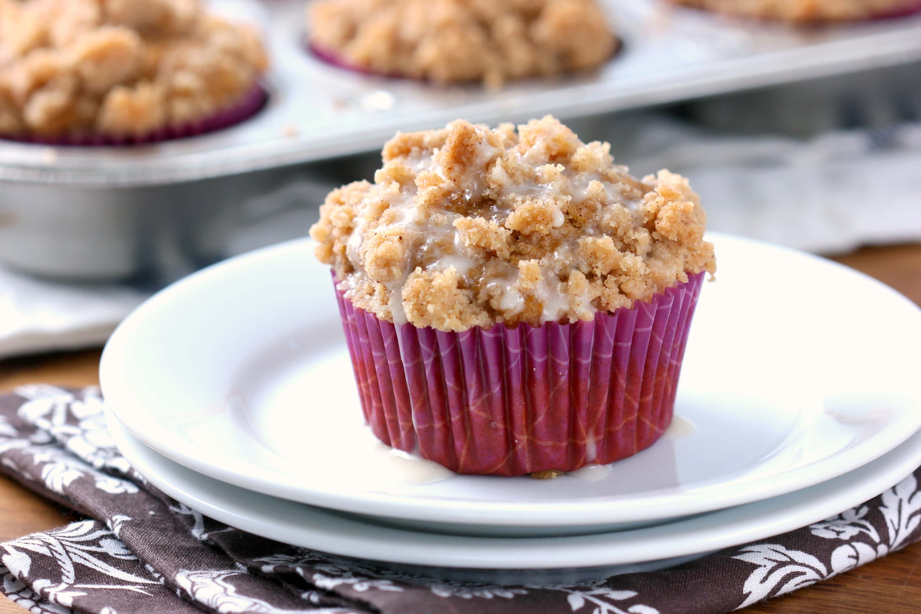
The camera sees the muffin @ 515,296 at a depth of 275 millimeters.
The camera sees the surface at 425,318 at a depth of 275 millimeters.
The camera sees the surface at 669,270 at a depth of 284 millimeters.
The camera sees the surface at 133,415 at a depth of 276 millimeters.
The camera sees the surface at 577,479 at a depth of 291 millimeters.
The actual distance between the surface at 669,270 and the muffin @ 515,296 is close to 30 millimeters.
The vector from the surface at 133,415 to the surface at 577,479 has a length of 83 millimeters.
